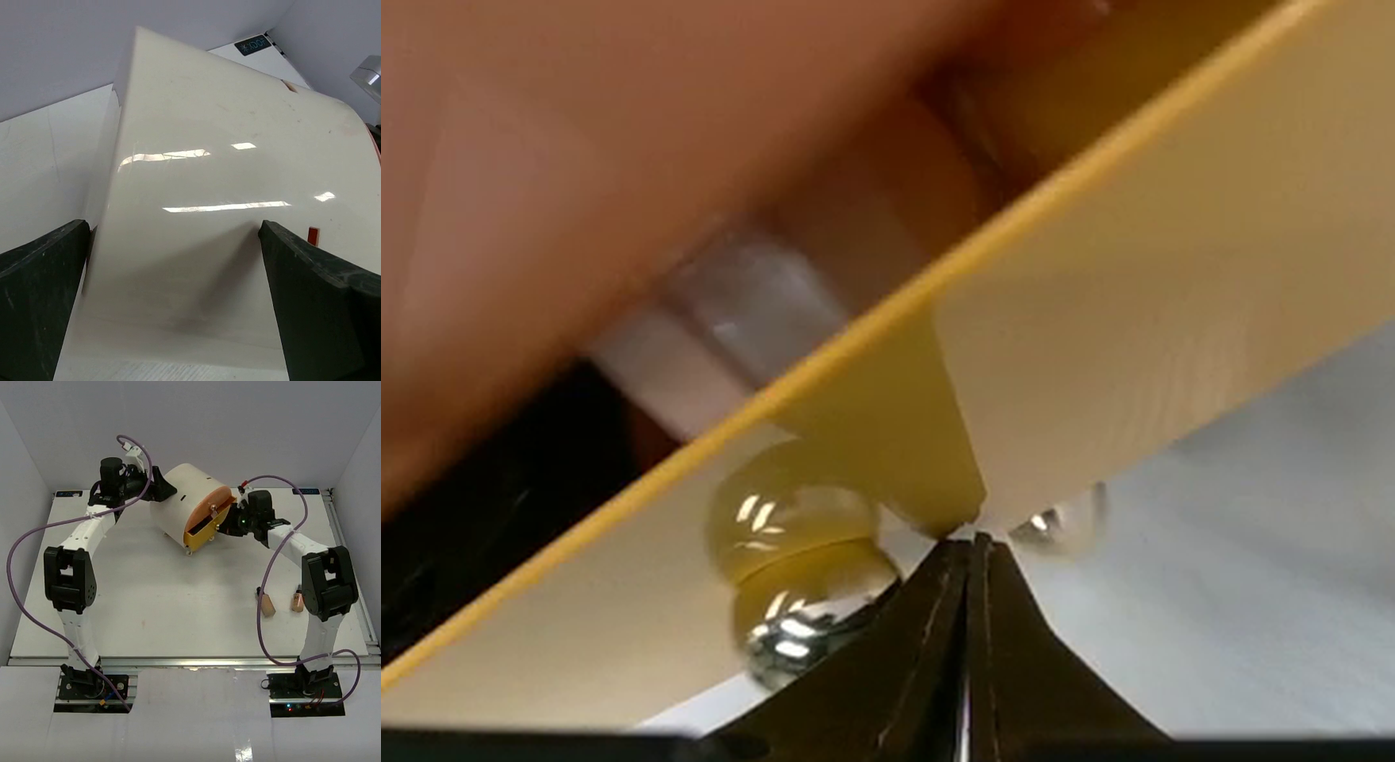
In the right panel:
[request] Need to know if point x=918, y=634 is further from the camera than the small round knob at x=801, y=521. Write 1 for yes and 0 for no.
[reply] 0
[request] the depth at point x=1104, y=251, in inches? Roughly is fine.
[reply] approximately 4in
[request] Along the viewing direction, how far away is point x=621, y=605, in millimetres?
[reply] approximately 138mm
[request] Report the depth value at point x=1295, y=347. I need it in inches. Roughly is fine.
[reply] approximately 5in
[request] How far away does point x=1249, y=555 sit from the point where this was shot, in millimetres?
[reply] approximately 228mm
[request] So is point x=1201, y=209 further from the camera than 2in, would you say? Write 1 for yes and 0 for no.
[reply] 1
